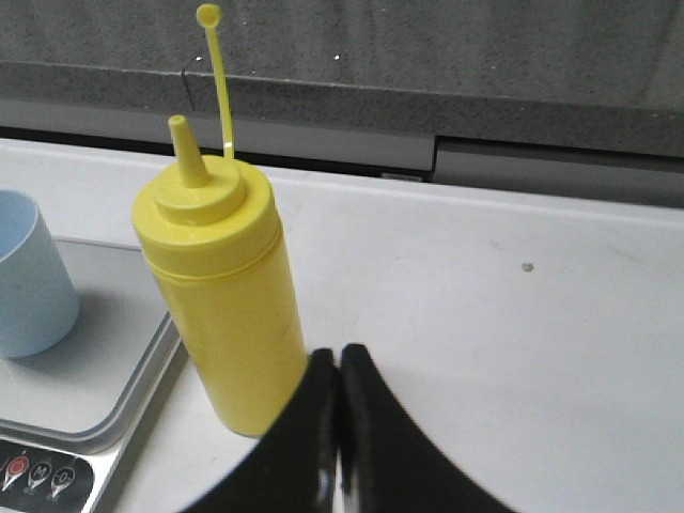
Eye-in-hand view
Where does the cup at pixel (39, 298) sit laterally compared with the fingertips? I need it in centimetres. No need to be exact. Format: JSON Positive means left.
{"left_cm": 17}
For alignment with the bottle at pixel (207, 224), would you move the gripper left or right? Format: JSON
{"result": "left"}
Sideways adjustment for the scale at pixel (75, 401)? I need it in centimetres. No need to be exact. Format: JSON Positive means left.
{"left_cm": 15}
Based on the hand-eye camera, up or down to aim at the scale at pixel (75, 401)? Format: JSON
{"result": "down"}
